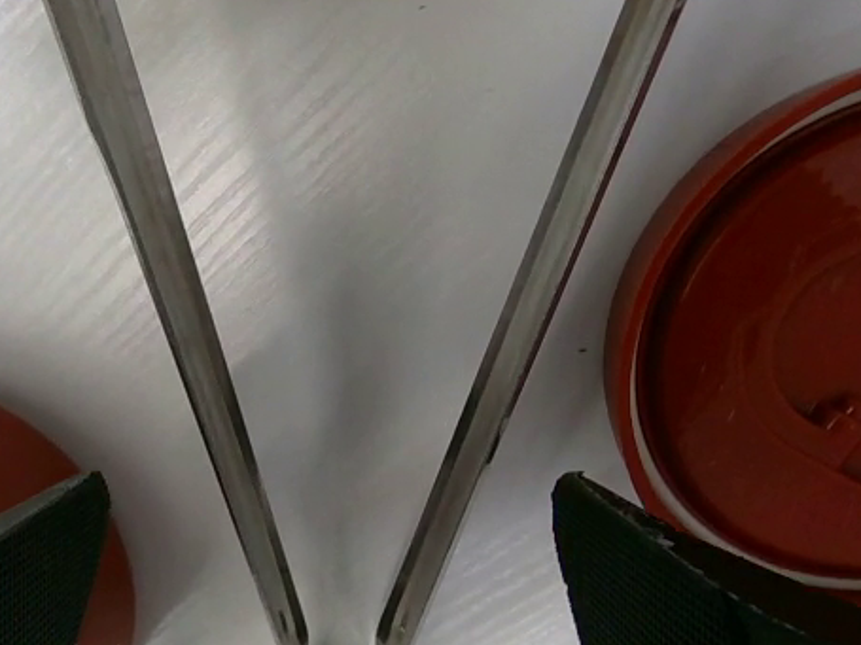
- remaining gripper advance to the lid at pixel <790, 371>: 1.9 centimetres
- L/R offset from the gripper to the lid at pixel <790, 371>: 9.6 centimetres to the right
